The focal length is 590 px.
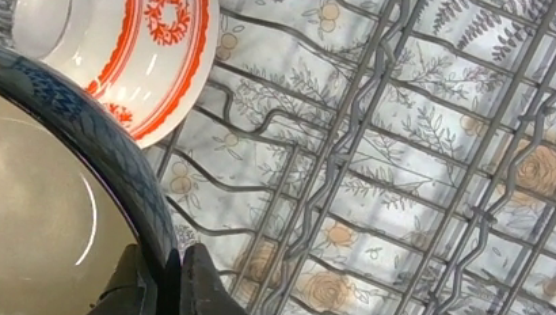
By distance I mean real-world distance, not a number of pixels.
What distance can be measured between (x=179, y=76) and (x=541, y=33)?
0.215 metres

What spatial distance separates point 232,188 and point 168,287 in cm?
21.9

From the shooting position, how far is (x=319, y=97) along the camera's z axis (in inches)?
14.28

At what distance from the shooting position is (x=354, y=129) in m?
0.365

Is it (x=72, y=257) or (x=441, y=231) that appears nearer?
(x=72, y=257)

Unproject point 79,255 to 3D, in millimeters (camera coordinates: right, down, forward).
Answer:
(-60, 30, 170)

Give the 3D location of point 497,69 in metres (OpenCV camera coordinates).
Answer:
(0.123, -0.050, 0.366)

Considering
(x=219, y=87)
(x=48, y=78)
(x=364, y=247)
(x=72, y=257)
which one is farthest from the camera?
(x=364, y=247)

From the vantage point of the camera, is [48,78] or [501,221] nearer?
[48,78]

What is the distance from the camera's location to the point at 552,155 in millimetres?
383

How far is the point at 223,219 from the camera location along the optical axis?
0.367 metres

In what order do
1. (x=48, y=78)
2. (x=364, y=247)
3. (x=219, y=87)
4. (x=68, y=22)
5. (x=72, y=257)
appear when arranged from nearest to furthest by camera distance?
(x=48, y=78) → (x=72, y=257) → (x=68, y=22) → (x=219, y=87) → (x=364, y=247)

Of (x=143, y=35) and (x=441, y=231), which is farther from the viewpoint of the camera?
(x=441, y=231)

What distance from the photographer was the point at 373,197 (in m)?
0.375

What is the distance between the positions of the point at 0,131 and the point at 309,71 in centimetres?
22.6

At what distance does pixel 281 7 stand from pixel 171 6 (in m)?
0.109

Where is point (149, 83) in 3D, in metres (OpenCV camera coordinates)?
(-0.058, -0.033, 0.261)

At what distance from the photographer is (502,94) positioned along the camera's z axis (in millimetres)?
374

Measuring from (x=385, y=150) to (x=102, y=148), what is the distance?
10.97 inches

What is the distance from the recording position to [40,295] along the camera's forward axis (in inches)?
6.71

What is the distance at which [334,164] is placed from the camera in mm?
367

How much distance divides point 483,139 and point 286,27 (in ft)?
0.444

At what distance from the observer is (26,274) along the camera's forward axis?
172 mm
